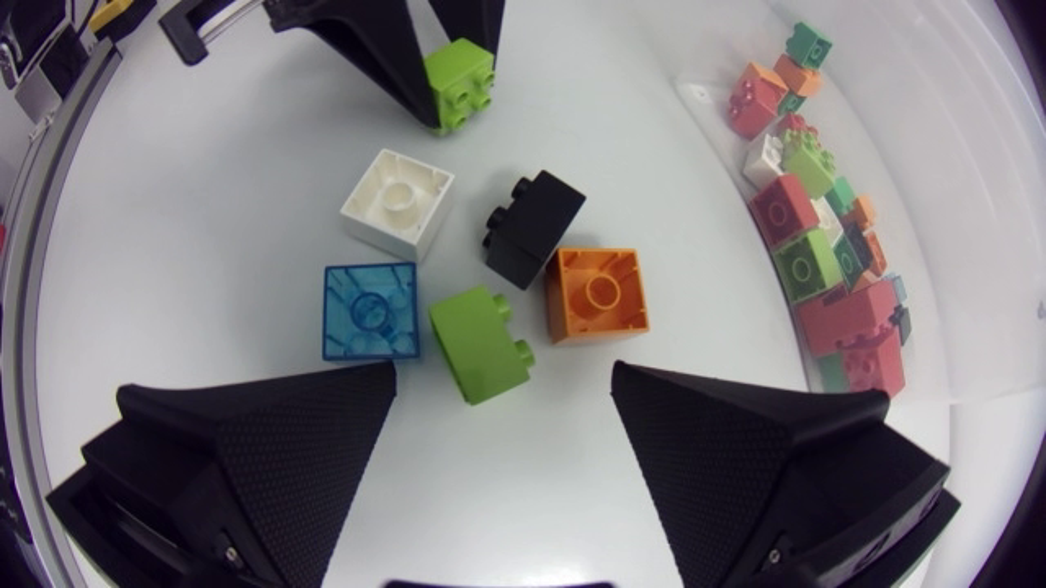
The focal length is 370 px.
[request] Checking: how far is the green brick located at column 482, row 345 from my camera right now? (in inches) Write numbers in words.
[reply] four inches
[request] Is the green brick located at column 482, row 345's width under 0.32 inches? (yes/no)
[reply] no
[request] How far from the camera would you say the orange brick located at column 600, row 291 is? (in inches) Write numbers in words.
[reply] five inches
